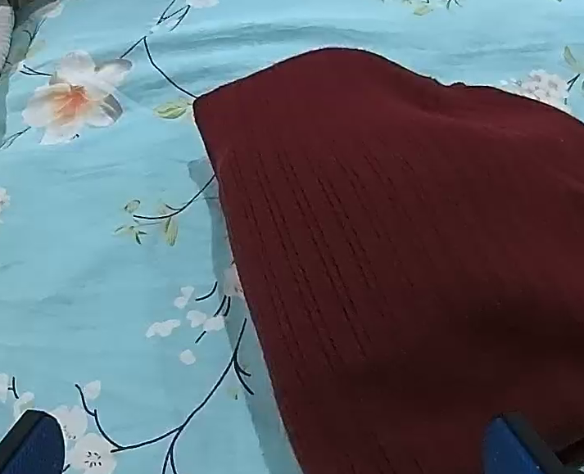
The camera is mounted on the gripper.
Input: i need the depth for point 246,367
(Unit: centimetres) No need to be exact. Tell me briefly.
Output: The distance from the camera to point 246,367 is 24 centimetres.
Input: How far would I have to move to get from point 51,408 to point 341,130 in a straight line? (Unit: centimetres) No need to be exact. Answer in a sentence.
Output: The segment joining point 51,408 and point 341,130 has a length of 21 centimetres.
Input: I want the one farther from the camera, point 341,130 or point 213,245. Answer in a sentence.
Output: From the camera's viewpoint, the farther of point 341,130 and point 213,245 is point 213,245.
Input: Estimate the distance from the camera to point 51,408. (Unit: centimetres) No need to be exact. Tell me briefly.
Output: In camera coordinates, point 51,408 has a depth of 23 centimetres.
Input: Which is further off, point 313,107 or point 502,98? Answer in a sentence.
Output: Of point 313,107 and point 502,98, the more distant from the viewpoint is point 502,98.
Input: What's the z-distance of point 512,182 from the camera? (Unit: centimetres) No need to be exact. Tell me briefly.
Output: Point 512,182 sits 22 centimetres from the camera.
Input: How far are point 246,367 and point 313,107 from each other? (Unit: centimetres) No need to be exact. Tell me briefly.
Output: Between point 246,367 and point 313,107, the distance is 14 centimetres.
